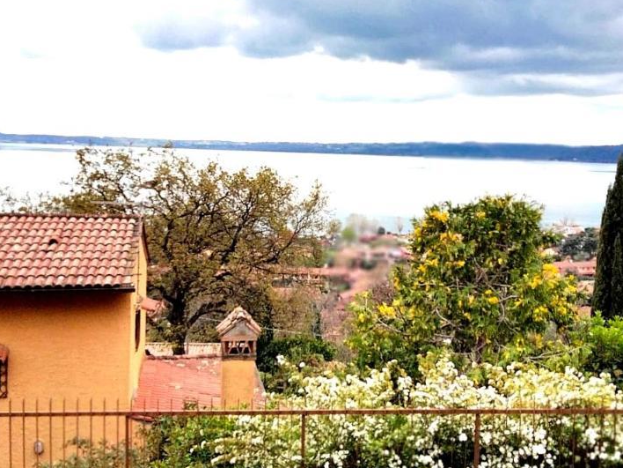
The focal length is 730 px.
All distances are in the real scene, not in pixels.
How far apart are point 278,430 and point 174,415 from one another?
3.09 ft

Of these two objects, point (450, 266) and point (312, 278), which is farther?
point (312, 278)

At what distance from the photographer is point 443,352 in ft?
30.5

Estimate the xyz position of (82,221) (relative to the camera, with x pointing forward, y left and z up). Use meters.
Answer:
(14.11, 4.40, 0.24)

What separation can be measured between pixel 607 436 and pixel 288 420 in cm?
270

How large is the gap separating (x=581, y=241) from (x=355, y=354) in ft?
22.7

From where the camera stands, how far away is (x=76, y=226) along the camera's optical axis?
45.5ft

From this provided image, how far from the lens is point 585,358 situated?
1118cm

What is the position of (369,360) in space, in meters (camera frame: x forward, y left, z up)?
(10.46, -0.83, -1.82)

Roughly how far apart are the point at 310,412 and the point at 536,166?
4.70 meters

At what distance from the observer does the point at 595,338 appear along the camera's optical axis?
14846 millimetres

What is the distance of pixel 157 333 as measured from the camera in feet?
85.4

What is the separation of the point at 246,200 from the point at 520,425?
818 inches

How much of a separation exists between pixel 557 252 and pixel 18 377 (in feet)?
29.9

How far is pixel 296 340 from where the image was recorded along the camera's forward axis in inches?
1080

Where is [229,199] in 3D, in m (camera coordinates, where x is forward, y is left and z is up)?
(26.16, 2.94, 1.23)

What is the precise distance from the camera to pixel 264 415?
6.40 meters

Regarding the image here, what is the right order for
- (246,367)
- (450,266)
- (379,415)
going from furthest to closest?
(246,367), (450,266), (379,415)

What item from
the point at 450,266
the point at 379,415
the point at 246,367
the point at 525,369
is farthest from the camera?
the point at 246,367

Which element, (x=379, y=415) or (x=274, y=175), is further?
(x=274, y=175)

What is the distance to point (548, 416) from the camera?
242 inches

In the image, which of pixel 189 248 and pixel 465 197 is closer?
pixel 465 197

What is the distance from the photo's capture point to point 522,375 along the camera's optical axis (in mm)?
7127
